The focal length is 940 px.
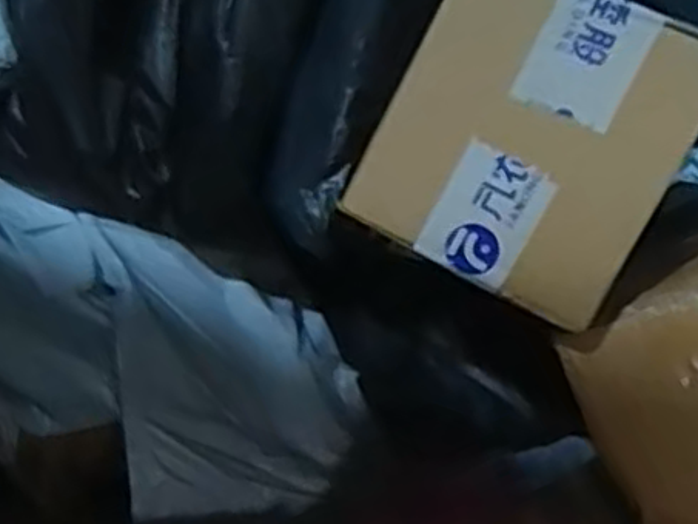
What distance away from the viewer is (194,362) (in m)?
0.55

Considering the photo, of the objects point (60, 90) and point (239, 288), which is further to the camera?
point (239, 288)

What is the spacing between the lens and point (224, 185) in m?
0.58

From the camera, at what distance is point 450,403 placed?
63.4cm

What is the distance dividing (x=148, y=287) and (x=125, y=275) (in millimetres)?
17

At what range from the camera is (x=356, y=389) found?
63.0cm

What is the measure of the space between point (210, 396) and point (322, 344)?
0.12 meters

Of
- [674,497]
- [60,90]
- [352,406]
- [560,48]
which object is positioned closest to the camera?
[560,48]

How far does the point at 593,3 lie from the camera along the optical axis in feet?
1.44

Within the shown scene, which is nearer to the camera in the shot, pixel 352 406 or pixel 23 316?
pixel 23 316

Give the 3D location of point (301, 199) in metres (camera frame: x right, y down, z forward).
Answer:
(-0.027, -0.035, 0.525)

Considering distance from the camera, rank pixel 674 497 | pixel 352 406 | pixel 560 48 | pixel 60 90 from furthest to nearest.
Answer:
pixel 352 406 → pixel 60 90 → pixel 674 497 → pixel 560 48

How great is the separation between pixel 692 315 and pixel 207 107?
275 mm

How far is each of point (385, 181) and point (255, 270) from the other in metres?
0.12

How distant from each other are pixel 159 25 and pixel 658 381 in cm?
33.4

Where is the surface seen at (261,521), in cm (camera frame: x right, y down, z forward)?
(-4.9, 14.4, 52.3)

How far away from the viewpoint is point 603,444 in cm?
50.0

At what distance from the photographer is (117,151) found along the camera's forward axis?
56.3 centimetres

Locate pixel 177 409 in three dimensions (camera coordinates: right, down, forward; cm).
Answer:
(-9.8, 8.4, 52.9)

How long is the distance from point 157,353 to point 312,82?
179 millimetres

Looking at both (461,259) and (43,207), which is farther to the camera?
(43,207)

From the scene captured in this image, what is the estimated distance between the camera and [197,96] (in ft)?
1.79

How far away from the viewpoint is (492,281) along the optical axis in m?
0.46
